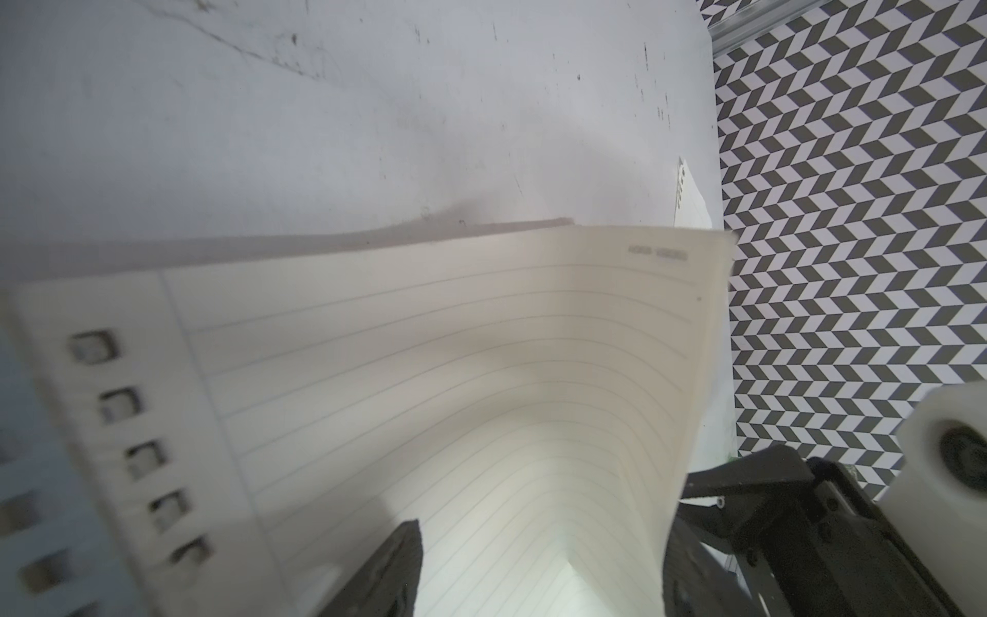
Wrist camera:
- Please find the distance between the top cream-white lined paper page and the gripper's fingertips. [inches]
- 1.7 inches
